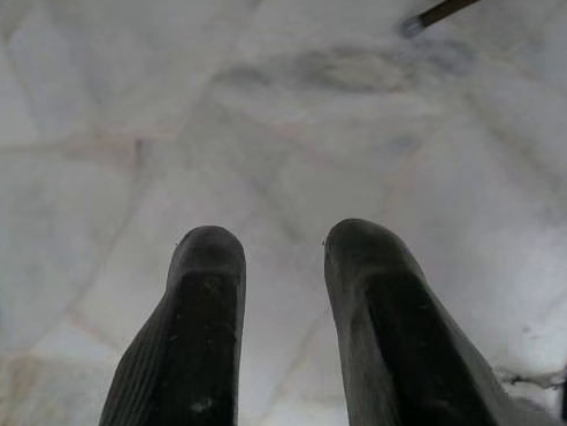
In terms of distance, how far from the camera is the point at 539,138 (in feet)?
2.23

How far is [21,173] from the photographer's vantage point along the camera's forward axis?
2.466 feet

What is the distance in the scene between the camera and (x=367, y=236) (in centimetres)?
9.1

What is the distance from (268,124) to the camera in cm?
69.8

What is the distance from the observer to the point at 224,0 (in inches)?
30.87

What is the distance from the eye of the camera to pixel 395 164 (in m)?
0.68

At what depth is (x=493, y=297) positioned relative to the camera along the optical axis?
0.65 metres

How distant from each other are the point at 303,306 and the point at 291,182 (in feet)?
0.58

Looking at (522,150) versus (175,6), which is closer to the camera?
(522,150)

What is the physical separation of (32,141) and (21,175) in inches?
2.45

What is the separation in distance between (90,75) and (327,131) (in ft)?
1.37

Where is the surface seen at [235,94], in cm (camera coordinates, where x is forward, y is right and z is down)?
(71.7, -7.5, -18.0)

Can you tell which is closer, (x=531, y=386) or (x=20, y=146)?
(x=531, y=386)

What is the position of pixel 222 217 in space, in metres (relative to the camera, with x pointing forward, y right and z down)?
(0.677, -0.089, 0.006)

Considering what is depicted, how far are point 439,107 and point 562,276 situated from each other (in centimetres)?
28.5

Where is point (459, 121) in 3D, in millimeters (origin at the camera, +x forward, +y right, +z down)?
(686, 250, -130)

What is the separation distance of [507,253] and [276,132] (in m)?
0.36

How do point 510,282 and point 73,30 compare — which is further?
point 73,30

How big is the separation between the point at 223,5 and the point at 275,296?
48.7 centimetres

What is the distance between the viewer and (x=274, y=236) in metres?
0.67

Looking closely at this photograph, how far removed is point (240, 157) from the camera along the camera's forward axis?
27.21 inches

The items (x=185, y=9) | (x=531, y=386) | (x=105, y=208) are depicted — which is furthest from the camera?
(x=185, y=9)

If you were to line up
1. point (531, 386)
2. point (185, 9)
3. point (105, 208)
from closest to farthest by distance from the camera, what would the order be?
1. point (531, 386)
2. point (105, 208)
3. point (185, 9)
